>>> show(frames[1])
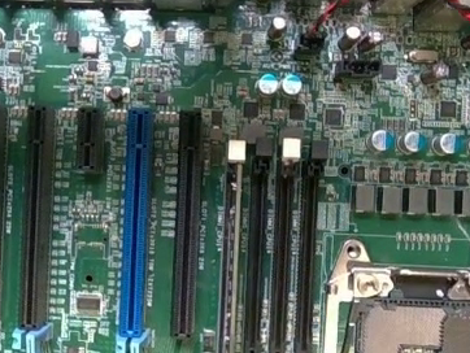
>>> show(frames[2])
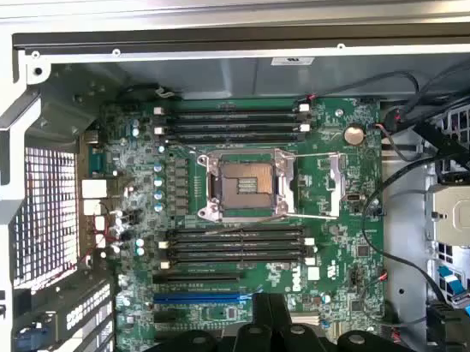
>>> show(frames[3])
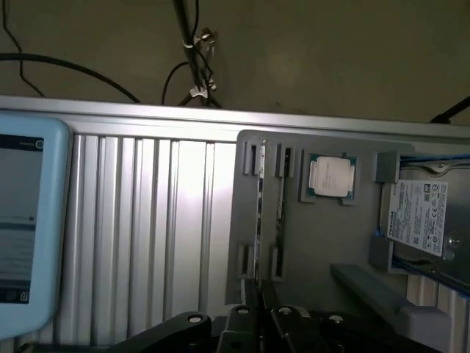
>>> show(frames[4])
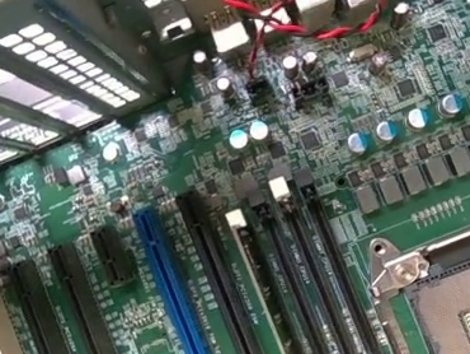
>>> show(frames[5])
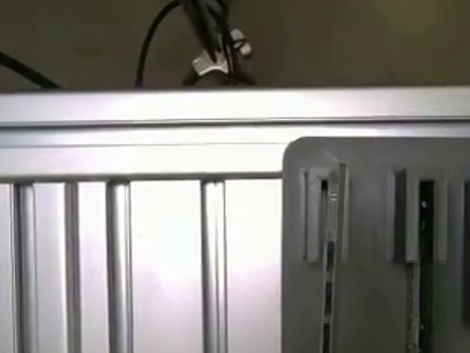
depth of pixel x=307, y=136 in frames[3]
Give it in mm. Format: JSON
{"estimate_mm": 324}
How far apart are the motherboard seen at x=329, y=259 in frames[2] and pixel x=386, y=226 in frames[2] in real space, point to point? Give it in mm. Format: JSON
{"estimate_mm": 74}
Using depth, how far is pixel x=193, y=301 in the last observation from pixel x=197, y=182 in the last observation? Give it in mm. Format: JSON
{"estimate_mm": 50}
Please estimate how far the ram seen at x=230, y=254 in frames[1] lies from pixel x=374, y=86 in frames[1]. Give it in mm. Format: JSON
{"estimate_mm": 91}
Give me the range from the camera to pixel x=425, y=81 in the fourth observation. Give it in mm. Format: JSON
{"estimate_mm": 211}
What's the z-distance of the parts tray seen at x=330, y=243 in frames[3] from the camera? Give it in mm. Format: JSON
{"estimate_mm": 327}
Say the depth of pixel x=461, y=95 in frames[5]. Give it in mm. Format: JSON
{"estimate_mm": 244}
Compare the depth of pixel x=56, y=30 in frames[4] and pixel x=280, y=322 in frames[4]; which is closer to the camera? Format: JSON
{"estimate": "pixel x=56, y=30 in frames[4]"}
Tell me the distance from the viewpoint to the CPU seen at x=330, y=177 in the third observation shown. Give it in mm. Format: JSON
{"estimate_mm": 311}
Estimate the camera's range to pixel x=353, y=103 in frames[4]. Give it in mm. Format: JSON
{"estimate_mm": 214}
